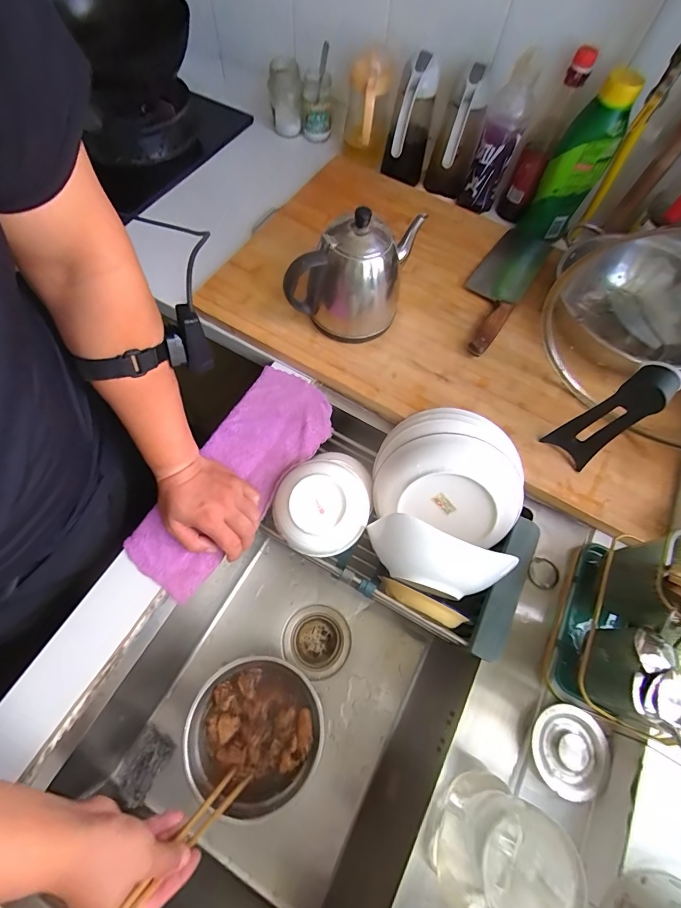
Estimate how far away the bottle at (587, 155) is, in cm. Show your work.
Edges: (633, 69), (532, 238)
Real span ≈ 32.1 cm
Span in the image = √((633 - 532)² + (238 - 69)²) = 197 px
Focal length ≈ 380 px
Distance from the camera = focal length · real span / span in the image = 380 · 32.1 / 197 = 61.9 cm
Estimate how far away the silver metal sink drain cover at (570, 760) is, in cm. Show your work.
Edges: (570, 704), (571, 803)
Real span ≈ 10.6 cm
Span in the image = √((571 - 570)² + (803 - 704)²) = 99 px
Distance from the camera = focal length · real span / span in the image = 380 · 10.6 / 99 = 40.7 cm
